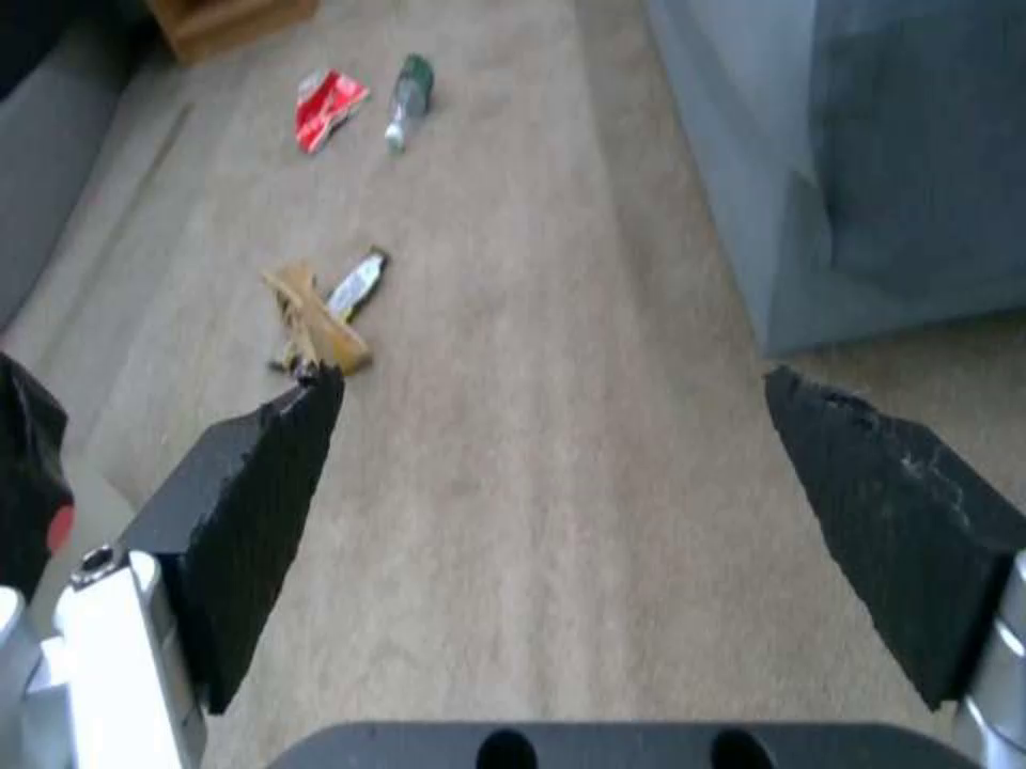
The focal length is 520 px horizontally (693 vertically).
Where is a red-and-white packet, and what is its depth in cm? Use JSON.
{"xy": [329, 97], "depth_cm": 104.8}
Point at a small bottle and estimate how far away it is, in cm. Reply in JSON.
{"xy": [412, 97], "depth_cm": 92.5}
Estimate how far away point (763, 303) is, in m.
0.492
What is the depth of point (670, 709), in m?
0.400
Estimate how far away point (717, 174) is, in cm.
57.7
